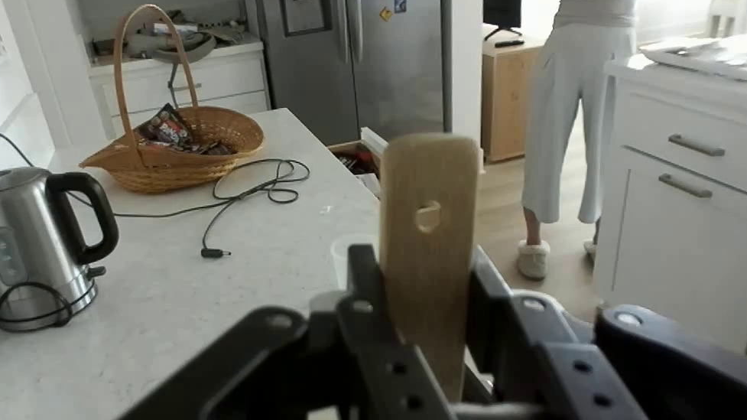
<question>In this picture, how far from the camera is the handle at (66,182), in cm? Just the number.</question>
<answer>72.3</answer>
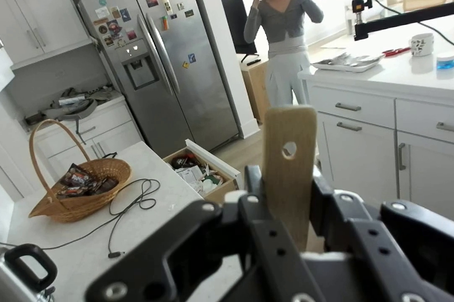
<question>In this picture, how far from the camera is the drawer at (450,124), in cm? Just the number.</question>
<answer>120.7</answer>
